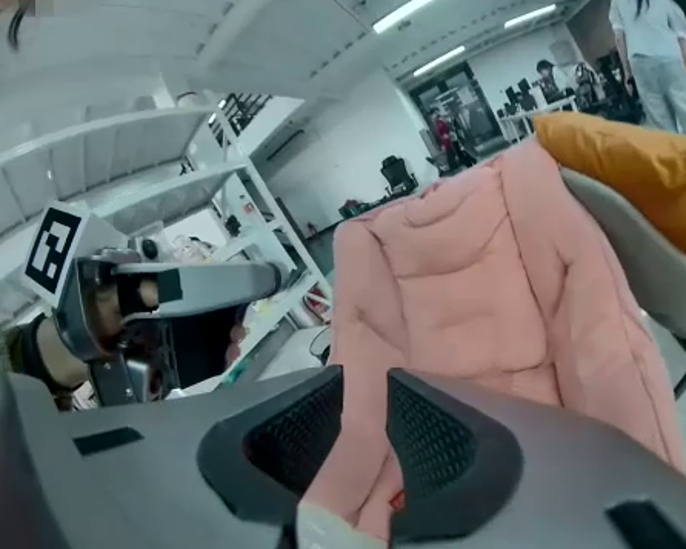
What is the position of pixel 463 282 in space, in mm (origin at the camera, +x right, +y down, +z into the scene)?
(305, 24, 545)

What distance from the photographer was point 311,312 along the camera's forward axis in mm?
1878

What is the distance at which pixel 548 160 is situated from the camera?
331 millimetres

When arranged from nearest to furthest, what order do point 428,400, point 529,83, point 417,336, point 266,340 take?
point 428,400 → point 417,336 → point 266,340 → point 529,83

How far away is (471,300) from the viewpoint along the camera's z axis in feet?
1.731

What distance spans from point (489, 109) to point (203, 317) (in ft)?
19.329

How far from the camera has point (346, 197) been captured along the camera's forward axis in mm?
4758

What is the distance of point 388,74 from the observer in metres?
3.372

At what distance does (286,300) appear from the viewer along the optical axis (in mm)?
1307

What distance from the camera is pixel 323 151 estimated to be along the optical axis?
4402mm

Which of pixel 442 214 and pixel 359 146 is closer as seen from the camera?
pixel 442 214

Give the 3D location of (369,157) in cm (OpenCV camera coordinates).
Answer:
(50.7, -228.1, 415.3)

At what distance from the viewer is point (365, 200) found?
4638 millimetres

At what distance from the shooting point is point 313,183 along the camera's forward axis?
487.0 cm

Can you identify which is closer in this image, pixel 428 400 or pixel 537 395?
pixel 428 400

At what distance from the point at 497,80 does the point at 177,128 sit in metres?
5.673

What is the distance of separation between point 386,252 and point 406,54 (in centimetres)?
507.1

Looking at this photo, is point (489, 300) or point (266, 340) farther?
point (266, 340)

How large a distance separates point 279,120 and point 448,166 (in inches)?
121.92

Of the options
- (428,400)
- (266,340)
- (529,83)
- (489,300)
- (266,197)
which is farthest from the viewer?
(529,83)

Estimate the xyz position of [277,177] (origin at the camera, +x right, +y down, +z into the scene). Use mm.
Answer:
(-1561, -2239, 5066)

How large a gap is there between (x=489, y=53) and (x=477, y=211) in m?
5.777

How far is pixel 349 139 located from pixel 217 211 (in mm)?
3465
